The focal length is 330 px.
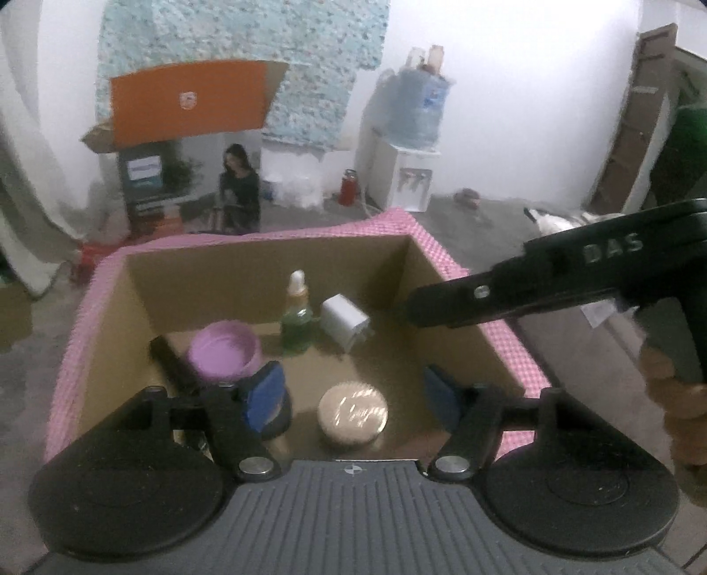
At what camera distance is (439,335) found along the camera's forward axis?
31.7 cm

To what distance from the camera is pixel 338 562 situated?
1.47 inches

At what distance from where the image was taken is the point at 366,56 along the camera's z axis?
130.7 cm

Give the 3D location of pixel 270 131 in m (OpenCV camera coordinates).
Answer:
(-0.402, -0.769, 1.429)

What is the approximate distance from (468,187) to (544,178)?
0.73 m

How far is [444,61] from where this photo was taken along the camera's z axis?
1393 mm

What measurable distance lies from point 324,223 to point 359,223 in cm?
96.1

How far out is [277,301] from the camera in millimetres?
360

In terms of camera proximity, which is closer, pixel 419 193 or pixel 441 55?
pixel 441 55

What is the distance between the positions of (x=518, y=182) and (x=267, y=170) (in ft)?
5.58

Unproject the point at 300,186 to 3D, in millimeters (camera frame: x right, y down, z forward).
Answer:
(-270, -528, 1600)

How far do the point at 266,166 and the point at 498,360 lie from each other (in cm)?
157.1

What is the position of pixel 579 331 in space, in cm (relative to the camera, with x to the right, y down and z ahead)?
(45.3, 7.9, 55.4)

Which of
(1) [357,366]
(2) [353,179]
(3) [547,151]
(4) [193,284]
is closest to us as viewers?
(4) [193,284]

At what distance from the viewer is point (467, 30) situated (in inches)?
50.47

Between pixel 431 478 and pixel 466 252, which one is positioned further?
pixel 466 252

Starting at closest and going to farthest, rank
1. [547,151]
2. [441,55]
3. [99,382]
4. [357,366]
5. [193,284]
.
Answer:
[99,382] → [193,284] → [357,366] → [441,55] → [547,151]

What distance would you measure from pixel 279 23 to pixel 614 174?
9.005 feet

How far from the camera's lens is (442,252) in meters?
0.55

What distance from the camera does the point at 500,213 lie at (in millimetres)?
1980

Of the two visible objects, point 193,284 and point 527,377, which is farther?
point 527,377

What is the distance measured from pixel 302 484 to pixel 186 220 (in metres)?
1.04

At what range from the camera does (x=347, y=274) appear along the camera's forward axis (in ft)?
1.20
